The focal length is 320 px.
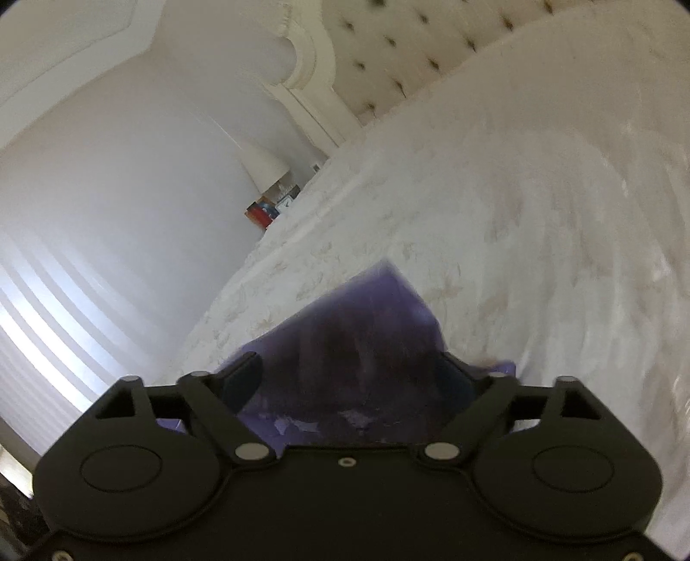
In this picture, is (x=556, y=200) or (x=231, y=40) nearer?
(x=556, y=200)

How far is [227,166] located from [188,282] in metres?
0.64

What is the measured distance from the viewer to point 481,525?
3.8cm

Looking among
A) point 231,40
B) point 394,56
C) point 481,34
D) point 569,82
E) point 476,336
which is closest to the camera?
point 476,336

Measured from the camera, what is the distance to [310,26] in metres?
0.91

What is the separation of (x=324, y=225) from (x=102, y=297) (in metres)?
1.09

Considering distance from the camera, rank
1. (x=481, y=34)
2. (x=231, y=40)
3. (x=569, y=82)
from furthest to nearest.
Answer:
(x=231, y=40) > (x=481, y=34) > (x=569, y=82)

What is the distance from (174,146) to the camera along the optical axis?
4.369 ft

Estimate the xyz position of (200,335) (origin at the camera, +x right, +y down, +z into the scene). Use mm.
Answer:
(-365, 112, 715)

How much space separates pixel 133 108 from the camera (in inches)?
46.68

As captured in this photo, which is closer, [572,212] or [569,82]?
[572,212]

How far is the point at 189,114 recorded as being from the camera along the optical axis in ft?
4.54

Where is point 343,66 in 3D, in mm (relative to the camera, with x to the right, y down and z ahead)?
(-28, -839, 1001)

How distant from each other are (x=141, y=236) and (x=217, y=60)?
0.94m

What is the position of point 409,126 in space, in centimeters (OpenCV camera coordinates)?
(14.4, -40.1, 71.3)

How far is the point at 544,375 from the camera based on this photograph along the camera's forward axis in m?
0.16

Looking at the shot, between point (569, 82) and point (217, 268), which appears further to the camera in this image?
point (217, 268)

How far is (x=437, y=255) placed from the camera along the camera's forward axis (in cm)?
32.1

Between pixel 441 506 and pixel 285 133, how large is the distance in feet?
5.24

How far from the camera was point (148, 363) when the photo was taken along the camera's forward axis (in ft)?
3.85

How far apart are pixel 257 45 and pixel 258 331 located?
1290 millimetres

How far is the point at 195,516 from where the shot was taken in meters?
0.04

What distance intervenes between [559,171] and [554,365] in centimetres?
21.4
